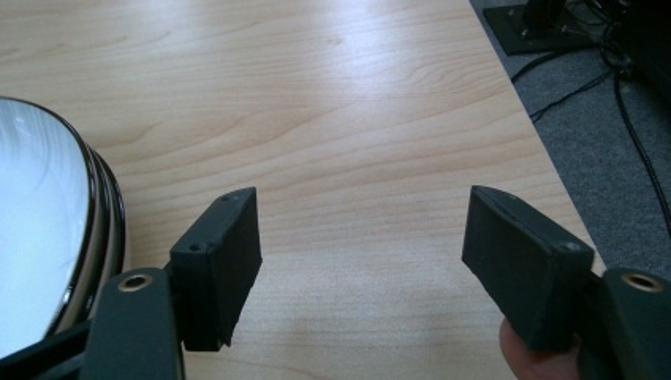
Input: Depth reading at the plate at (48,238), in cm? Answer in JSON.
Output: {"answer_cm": 13.5}
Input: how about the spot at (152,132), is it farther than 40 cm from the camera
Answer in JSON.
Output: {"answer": false}
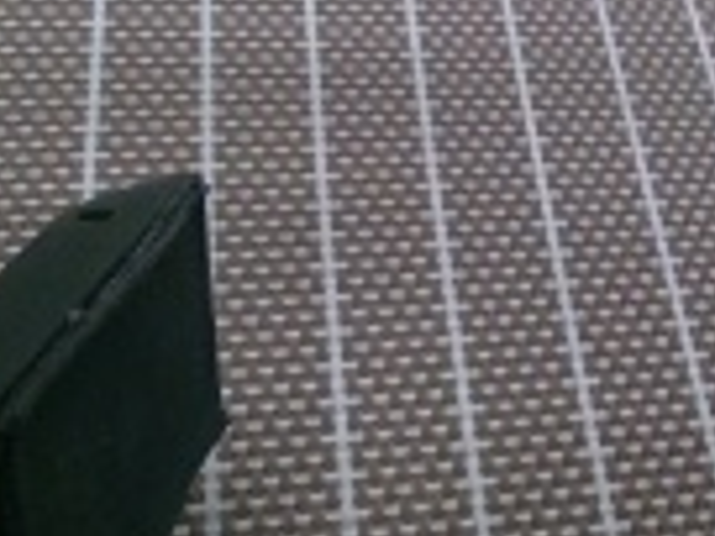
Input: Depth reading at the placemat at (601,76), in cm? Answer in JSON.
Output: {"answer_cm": 14.1}
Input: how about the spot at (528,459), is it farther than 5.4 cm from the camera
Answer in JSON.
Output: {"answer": true}
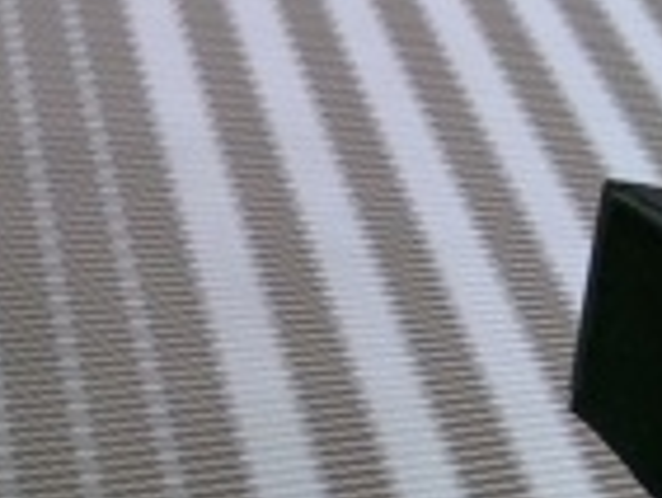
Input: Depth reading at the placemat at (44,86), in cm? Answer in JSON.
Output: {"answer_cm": 19.0}
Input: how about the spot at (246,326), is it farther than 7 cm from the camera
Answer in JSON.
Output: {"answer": true}
